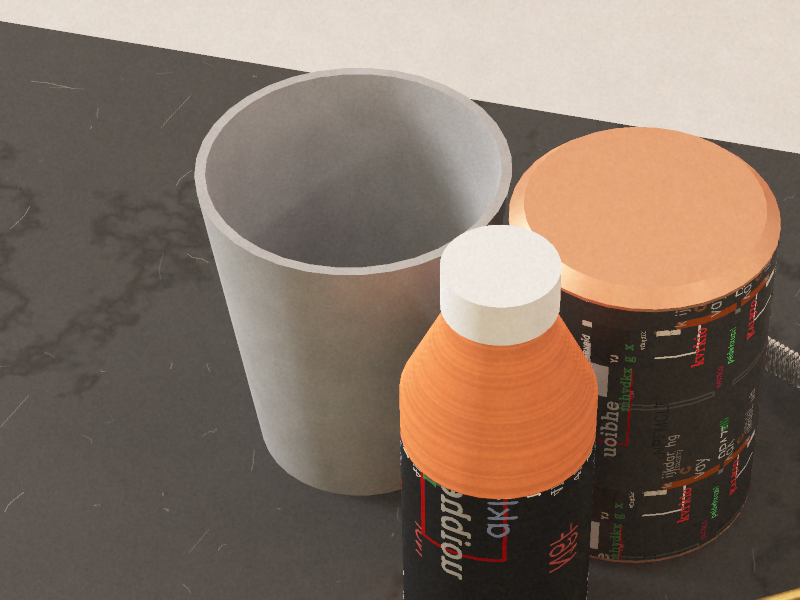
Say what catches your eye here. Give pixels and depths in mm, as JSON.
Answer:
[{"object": "can", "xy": [662, 324], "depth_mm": 664}]

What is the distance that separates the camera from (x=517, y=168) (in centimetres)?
86.4

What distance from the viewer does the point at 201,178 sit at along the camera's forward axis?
27.76 inches

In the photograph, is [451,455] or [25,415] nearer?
[451,455]

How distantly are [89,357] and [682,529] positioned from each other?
202 millimetres

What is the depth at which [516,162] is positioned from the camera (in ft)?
2.843

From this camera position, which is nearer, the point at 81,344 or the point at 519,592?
the point at 519,592

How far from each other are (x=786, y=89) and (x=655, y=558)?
1361 millimetres

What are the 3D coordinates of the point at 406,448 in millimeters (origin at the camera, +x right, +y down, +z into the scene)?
(2, 39, 653)

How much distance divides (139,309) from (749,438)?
211 millimetres

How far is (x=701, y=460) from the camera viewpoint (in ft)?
2.317

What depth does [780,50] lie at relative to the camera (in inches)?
82.03

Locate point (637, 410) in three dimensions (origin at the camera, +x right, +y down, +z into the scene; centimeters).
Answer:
(6.5, 3.0, 68.6)

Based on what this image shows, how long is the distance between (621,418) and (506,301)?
0.092 metres

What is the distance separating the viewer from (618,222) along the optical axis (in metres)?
0.679

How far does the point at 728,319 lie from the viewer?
26.43 inches

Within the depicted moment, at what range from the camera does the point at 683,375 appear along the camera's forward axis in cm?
67.9

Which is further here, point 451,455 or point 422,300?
point 422,300
